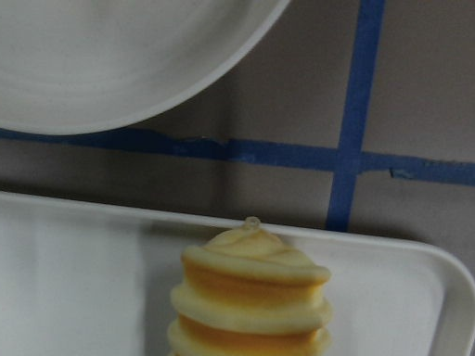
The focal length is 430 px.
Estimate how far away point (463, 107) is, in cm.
17.5
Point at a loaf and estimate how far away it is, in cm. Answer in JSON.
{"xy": [250, 334], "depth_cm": 15.4}
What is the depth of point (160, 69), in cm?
16.9
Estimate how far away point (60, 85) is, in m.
0.174
